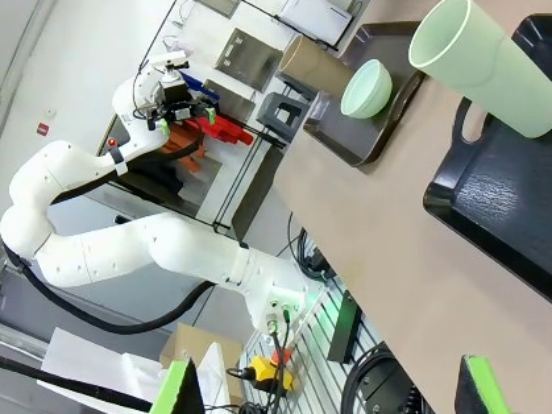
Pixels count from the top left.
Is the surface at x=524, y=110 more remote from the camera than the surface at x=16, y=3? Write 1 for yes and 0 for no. 0
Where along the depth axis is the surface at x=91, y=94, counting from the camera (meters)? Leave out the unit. 4.17
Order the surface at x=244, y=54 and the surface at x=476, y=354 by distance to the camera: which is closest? surface at x=476, y=354
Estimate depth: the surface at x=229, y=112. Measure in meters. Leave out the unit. 4.49
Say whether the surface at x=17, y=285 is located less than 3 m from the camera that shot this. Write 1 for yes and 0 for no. 0
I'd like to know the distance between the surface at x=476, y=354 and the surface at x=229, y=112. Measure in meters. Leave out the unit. 4.25
